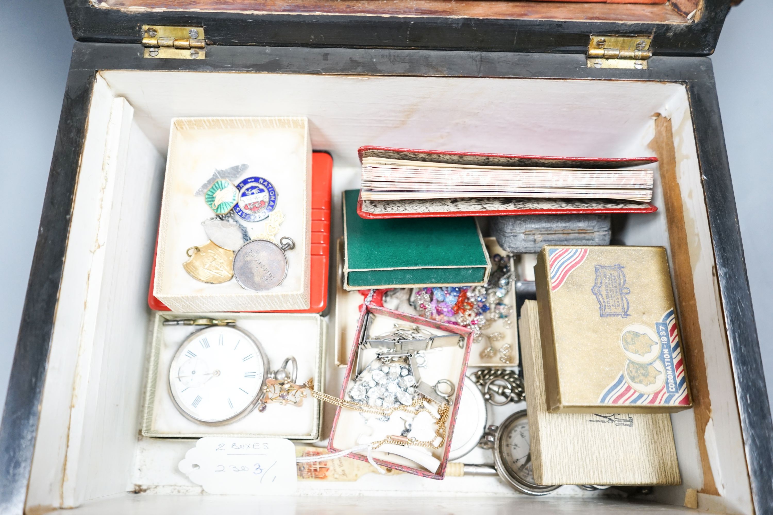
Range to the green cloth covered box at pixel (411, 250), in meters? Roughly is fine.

Estimated at 0.29 m.

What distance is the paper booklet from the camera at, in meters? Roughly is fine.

I'd say 0.27 m.

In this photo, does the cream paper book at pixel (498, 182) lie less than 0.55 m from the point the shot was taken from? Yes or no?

yes

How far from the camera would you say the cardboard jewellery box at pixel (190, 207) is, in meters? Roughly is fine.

I'd estimate 0.29 m.

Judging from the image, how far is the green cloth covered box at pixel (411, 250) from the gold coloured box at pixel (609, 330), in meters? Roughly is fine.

It's about 0.10 m.

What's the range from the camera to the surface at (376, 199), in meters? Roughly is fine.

I'd estimate 0.26 m.

